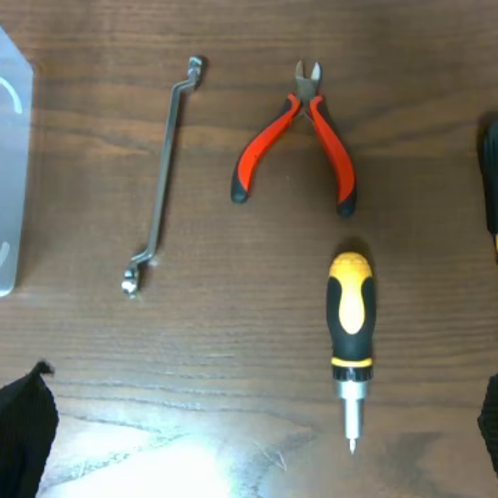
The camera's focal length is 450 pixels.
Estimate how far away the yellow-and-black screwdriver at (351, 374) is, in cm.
27.8
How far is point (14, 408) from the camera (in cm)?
8.1
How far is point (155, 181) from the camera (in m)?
0.30
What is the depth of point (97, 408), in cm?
28.0
